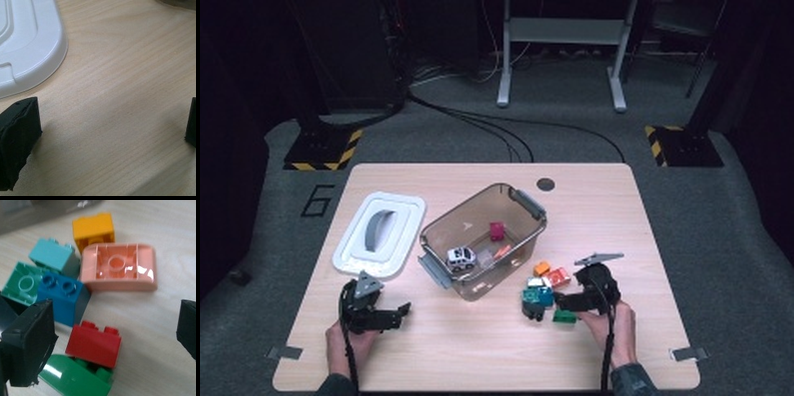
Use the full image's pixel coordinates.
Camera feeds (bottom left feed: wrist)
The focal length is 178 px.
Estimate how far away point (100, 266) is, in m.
0.141
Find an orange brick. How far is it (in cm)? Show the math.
Position in the image: (93, 228)
Edges: (73, 237), (113, 227)
Apparent size = √((113 − 73)² + (237 − 227)²) = 41 px
Real size ≈ 3.2 cm
Depth = focal length × real size / apparent size = 178 × 3.2 / 41 = 13.9 cm
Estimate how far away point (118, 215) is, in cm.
17.5
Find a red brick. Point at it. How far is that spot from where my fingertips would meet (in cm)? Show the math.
Where the fingertips would meet: pixel (114, 308), depth ≈ 11.2 cm
Red brick: pixel (92, 344), depth ≈ 10.9 cm
Ahead = object depth − fingertip depth = 10.9 − 11.2 = -0.3 cm
Right of the fingertips ≈ -1.3 cm
Down from the fingertips ≈ 2.2 cm
Straight-line distance = √(ahead² + right² + down²) = √((-0.3)² + (-1.3)² + 2.2²) = 2.6 cm
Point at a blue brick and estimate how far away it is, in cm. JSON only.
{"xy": [64, 296], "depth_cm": 12.5}
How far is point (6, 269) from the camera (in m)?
0.174
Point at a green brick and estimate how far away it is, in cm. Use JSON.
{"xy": [74, 378], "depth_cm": 10.3}
